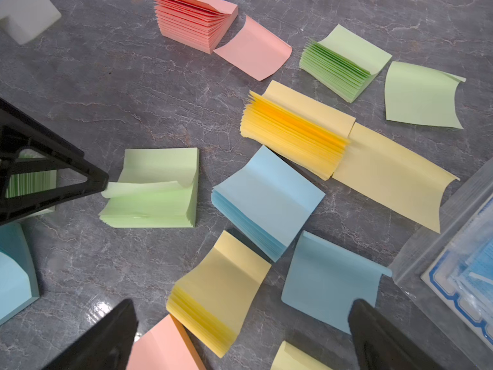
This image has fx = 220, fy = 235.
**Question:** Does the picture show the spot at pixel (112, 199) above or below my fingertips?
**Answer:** In the picture, the spot at pixel (112, 199) is above the fingertips.

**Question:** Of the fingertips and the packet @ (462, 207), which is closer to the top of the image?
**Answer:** The packet @ (462, 207) is closer to the top edge than the fingertips.

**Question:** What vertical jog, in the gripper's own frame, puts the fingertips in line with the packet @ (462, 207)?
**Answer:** The gripper should go 2.3 centimetres down.

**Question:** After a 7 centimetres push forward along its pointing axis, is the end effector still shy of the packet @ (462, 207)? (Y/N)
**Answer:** Y.

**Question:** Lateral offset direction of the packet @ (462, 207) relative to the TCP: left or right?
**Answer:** Confirmed: right.

